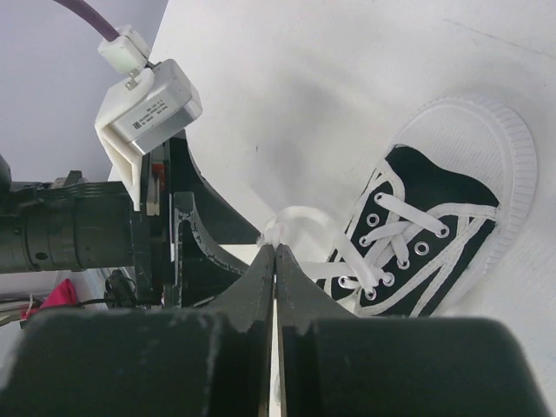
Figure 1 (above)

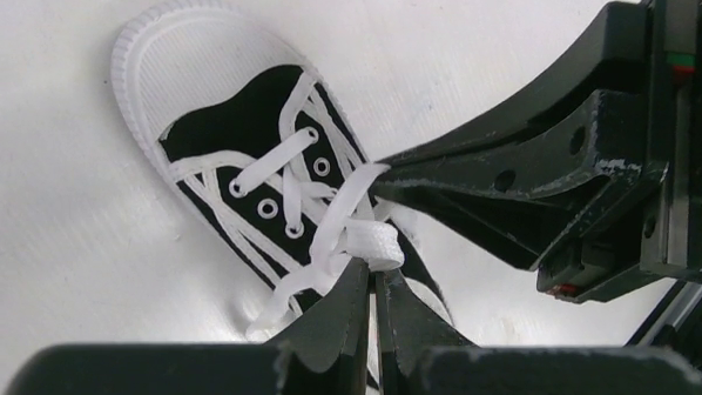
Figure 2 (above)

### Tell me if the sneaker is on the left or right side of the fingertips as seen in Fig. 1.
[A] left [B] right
B

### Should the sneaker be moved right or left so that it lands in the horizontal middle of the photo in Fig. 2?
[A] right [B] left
A

